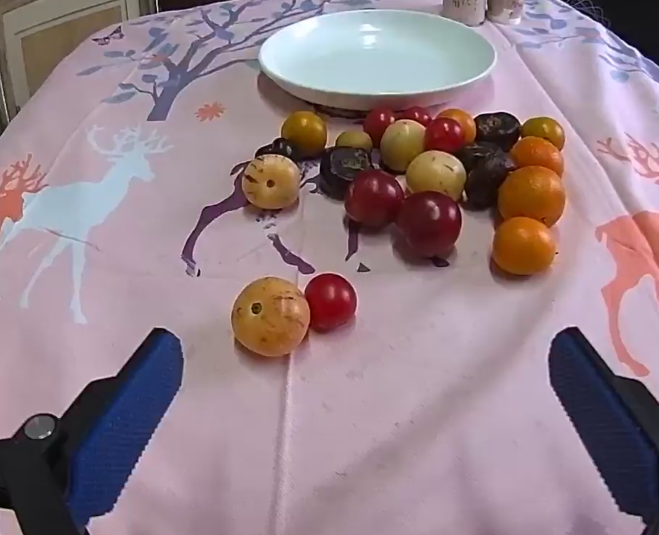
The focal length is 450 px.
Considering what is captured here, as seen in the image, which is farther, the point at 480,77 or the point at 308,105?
the point at 308,105

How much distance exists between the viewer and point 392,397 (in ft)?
0.73

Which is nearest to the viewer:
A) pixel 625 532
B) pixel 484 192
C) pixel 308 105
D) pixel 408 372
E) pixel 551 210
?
pixel 625 532

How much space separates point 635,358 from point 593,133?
0.24 meters

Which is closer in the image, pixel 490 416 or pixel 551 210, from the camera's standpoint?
pixel 490 416

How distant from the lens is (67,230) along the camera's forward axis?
1.034 ft

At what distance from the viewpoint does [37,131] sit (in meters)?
0.42

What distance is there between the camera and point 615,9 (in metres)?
1.09

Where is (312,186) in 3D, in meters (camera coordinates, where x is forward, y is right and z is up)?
(0.337, -0.013, 0.061)

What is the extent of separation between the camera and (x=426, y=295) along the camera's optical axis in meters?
0.26

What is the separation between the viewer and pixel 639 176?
0.31 metres

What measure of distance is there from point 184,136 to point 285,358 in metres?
0.26

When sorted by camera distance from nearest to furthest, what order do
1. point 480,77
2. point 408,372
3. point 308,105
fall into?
point 408,372
point 480,77
point 308,105

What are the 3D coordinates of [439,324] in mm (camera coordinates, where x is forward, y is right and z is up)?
(249, 62, -33)

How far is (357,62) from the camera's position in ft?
1.55

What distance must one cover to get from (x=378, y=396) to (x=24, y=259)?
28.2cm

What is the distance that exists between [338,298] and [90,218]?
0.22 metres

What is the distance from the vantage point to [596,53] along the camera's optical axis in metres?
0.46

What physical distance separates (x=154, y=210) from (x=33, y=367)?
15.6 centimetres

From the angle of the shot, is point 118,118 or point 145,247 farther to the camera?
point 118,118

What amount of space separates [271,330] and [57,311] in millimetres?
161

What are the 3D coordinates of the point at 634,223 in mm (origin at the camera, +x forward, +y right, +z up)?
(281, 230, 26)

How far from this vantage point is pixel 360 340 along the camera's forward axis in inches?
9.73
